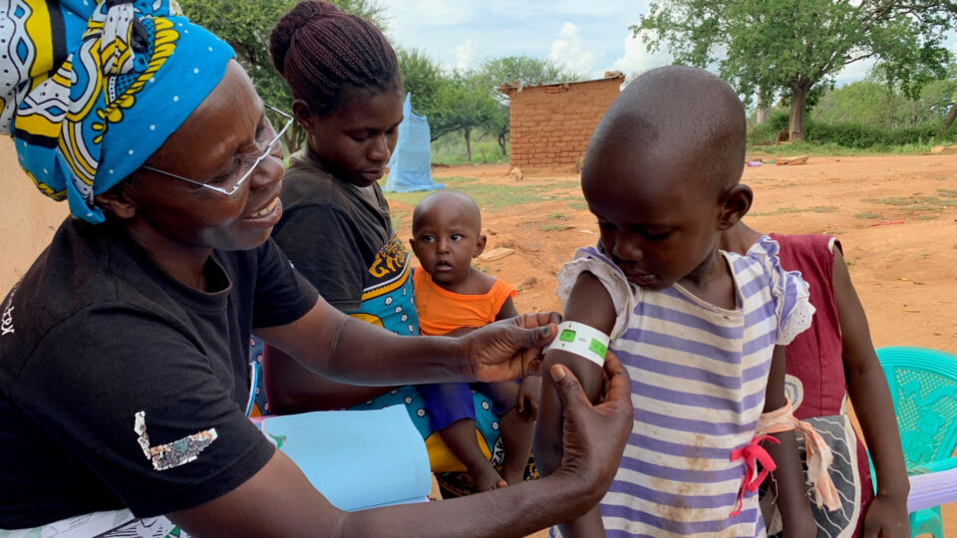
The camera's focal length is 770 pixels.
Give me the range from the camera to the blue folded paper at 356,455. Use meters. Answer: Maybe 0.882 m.
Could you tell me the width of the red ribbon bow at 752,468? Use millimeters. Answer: Approximately 40 mm.
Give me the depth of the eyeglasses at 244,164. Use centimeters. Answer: 71.2 cm or so.
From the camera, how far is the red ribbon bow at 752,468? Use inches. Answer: Somewhere near 30.2 in.
